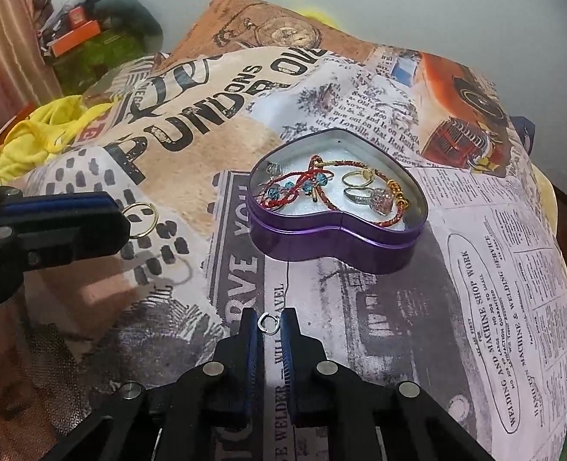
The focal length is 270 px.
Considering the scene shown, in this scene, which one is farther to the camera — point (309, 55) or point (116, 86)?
point (116, 86)

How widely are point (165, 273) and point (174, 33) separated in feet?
5.611

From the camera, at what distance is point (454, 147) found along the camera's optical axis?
0.232 metres

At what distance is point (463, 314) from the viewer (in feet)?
0.395

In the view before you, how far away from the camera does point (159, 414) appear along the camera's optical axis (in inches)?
2.17

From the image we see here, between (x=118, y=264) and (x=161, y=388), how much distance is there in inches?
2.92

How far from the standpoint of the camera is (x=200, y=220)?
0.513 feet

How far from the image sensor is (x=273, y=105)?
21.1 cm

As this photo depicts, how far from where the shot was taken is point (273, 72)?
262 millimetres

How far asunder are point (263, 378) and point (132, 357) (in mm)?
60

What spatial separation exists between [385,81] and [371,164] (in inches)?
6.69

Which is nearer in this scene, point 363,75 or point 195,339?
point 195,339

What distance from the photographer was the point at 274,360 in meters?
0.108

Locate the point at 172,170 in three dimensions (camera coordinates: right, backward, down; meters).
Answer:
(-0.075, -0.169, -0.043)

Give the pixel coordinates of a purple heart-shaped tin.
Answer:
(315, 243)

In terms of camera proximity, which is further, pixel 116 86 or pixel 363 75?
pixel 116 86

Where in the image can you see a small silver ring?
(268, 321)

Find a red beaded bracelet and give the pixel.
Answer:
[298,185]

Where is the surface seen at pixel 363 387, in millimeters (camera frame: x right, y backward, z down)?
(25, -67, 46)

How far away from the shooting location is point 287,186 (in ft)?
0.501
